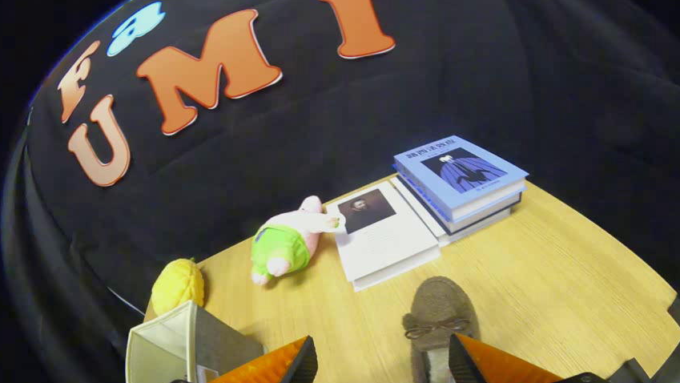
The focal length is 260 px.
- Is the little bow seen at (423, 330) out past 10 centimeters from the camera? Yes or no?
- yes
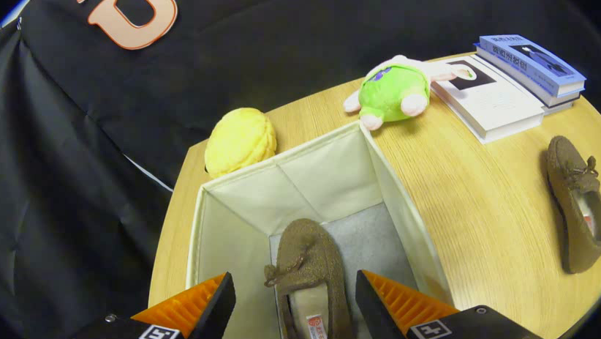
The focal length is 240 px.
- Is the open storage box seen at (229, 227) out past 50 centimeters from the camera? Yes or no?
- no
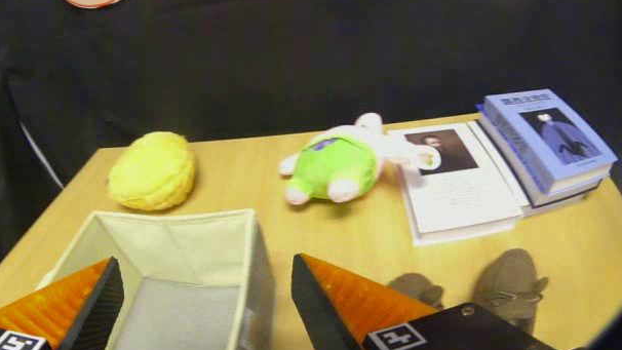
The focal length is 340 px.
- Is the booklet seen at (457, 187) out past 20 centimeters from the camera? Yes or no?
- yes
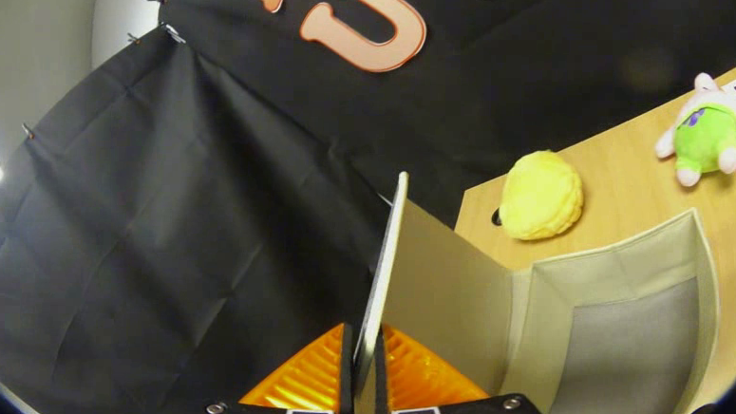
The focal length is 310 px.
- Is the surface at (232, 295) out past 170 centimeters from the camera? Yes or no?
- no
